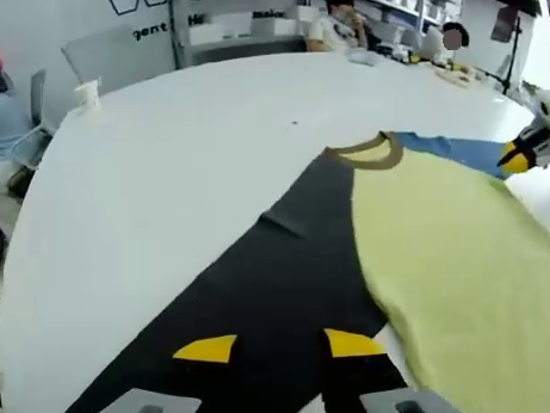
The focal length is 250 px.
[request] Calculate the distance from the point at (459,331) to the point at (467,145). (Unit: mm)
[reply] About 401 mm
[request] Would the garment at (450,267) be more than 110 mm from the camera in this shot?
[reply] Yes
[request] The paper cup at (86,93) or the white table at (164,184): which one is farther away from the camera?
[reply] The paper cup
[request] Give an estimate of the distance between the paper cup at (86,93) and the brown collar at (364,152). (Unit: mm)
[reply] About 683 mm
